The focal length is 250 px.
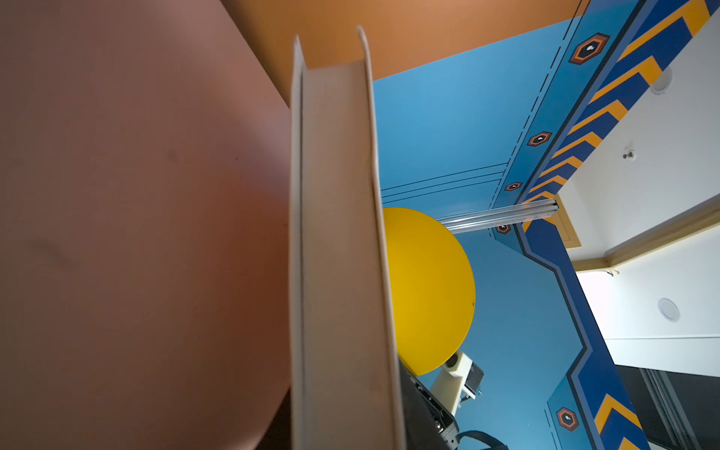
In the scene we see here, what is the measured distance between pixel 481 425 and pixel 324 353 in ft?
2.818

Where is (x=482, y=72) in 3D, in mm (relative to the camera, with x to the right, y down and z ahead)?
(212, -221, 403)

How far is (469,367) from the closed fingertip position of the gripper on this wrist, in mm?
308

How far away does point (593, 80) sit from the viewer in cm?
43.0

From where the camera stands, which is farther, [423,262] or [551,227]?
[551,227]

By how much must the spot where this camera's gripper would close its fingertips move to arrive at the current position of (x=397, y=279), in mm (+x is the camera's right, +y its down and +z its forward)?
(60, 20, 229)

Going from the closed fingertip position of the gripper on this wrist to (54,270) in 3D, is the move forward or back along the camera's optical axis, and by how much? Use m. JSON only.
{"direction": "back", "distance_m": 0.043}

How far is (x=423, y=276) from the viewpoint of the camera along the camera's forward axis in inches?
12.46

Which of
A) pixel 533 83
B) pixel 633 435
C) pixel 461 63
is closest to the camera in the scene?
pixel 461 63

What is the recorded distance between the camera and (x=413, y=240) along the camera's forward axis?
333 mm

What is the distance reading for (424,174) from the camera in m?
0.642

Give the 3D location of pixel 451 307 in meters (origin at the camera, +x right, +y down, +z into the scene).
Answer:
(0.119, 0.096, 0.298)

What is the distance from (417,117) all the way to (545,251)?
2.088ft

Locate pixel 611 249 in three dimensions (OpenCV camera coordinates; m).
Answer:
(2.070, 0.211, 1.997)

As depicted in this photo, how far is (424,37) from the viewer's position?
35.1 cm

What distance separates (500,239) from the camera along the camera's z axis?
0.835 meters

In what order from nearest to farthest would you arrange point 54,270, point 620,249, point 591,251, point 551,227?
1. point 54,270
2. point 551,227
3. point 620,249
4. point 591,251

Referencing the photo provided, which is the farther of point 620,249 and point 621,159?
point 620,249

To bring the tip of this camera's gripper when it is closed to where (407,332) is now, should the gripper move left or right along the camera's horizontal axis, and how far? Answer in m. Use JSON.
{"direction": "right", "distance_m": 0.069}

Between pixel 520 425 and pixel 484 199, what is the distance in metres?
0.575

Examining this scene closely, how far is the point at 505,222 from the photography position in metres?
0.834

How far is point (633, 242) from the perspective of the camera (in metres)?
1.792

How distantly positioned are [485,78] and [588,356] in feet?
2.416

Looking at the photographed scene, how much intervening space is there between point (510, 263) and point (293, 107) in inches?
35.82

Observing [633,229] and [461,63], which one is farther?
[633,229]

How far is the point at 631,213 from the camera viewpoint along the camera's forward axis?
1.768m

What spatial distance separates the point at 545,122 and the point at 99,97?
0.661m
